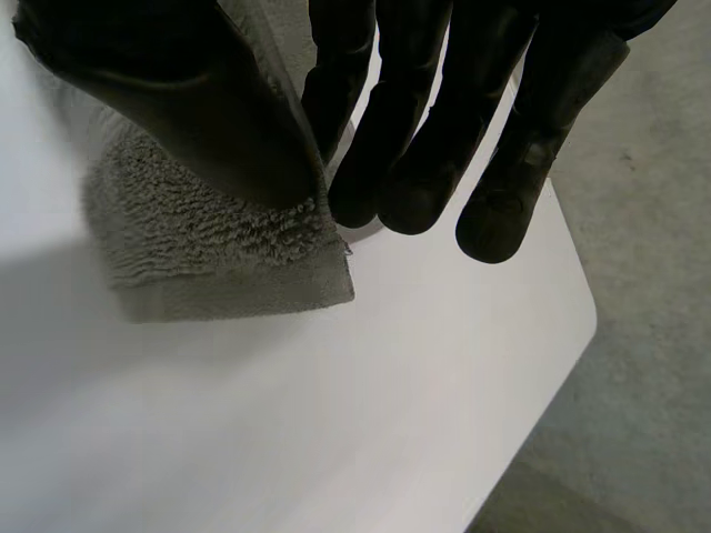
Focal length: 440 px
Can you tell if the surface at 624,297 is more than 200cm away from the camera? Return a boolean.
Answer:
false
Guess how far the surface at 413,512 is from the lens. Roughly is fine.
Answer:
37cm
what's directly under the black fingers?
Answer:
a white flat surface
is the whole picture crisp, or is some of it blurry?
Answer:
some of it is blurry, and the image looks a bit soft and grainy overall.
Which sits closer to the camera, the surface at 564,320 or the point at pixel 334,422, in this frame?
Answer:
the point at pixel 334,422
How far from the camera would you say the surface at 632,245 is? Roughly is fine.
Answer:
65cm
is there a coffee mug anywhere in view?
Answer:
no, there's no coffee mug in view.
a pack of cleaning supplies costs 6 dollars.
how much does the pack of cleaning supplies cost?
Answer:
it costs 6 dollars.
